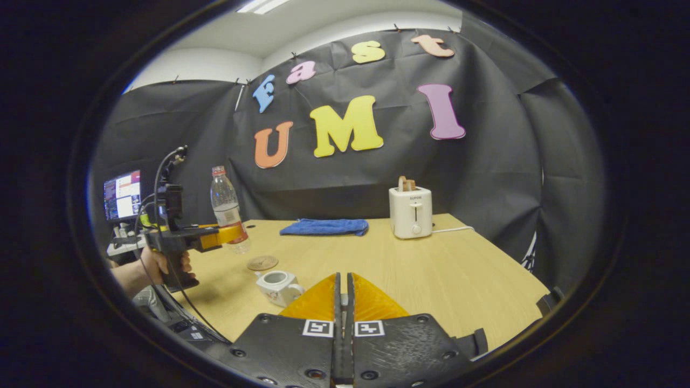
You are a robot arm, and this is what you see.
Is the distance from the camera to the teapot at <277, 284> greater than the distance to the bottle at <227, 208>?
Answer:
no
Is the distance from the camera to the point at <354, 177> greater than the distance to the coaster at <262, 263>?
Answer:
yes
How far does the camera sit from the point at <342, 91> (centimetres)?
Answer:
approximately 72.6 cm
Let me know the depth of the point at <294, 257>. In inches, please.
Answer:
approximately 17.7 in
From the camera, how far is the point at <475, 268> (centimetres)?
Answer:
approximately 25.4 cm
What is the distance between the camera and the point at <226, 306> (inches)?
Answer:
approximately 7.8 in
